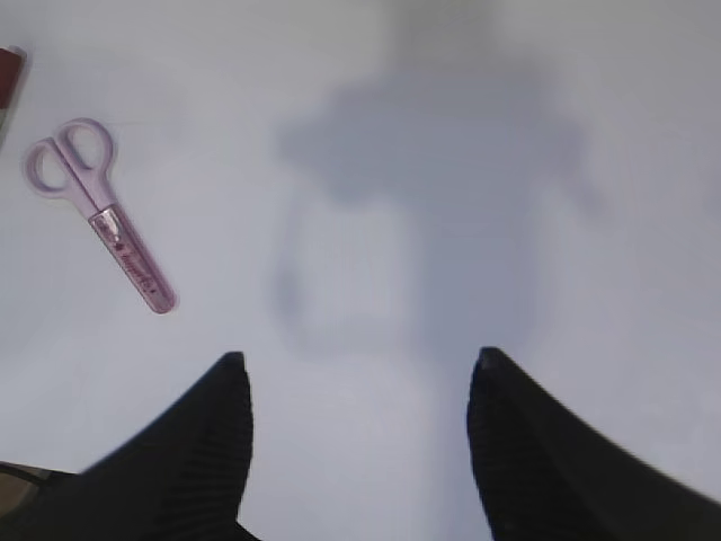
[INFO] the spot at pixel column 293, row 161 distance from viewpoint: 32 centimeters
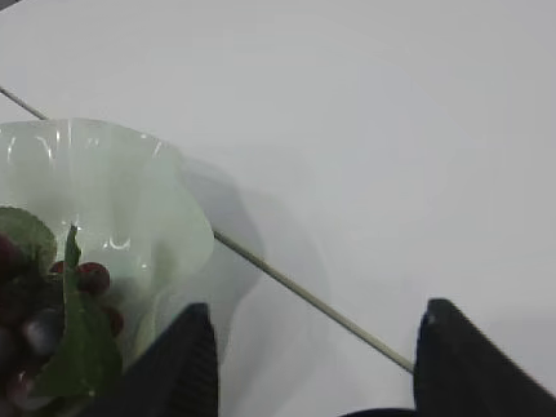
[INFO] the spot at pixel column 36, row 66 distance from viewpoint: 55 centimeters
